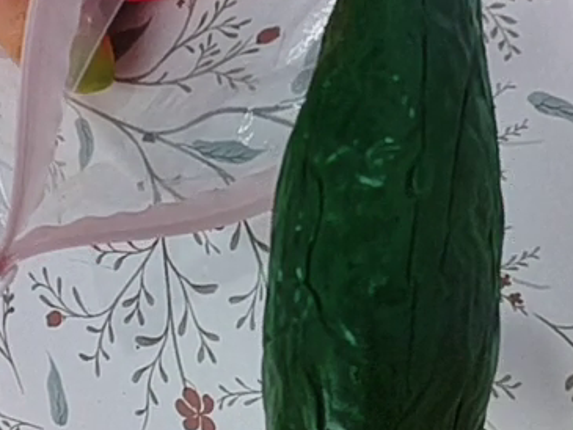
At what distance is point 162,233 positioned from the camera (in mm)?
197

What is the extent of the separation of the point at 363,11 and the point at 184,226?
0.129 meters

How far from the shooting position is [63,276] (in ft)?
0.705

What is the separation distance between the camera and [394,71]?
7.5cm

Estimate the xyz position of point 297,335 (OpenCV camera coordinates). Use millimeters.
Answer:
(1, 16, 70)

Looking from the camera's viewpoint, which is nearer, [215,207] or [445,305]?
[445,305]

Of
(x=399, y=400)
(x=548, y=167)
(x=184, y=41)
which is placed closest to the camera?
(x=399, y=400)

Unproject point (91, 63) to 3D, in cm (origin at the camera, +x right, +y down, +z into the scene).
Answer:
(-8.0, -5.9, 20.1)

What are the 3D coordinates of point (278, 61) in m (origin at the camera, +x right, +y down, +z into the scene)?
(-0.003, -0.054, 0.186)

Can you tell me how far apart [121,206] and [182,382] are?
0.071 metres

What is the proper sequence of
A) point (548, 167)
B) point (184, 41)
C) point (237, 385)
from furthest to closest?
1. point (184, 41)
2. point (237, 385)
3. point (548, 167)

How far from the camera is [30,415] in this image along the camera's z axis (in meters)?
0.218

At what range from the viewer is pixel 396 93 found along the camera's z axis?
0.244 ft

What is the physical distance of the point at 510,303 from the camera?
0.149 m

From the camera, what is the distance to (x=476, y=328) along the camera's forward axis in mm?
69

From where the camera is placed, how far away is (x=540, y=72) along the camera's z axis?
0.496 ft

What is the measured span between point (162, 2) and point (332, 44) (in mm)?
155

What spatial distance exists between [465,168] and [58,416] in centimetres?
20.9

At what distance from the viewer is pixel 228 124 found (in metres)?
0.191

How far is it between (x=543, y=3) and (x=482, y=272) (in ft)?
0.408

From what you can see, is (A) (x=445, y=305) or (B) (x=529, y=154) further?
(B) (x=529, y=154)

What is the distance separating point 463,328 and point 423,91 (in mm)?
34
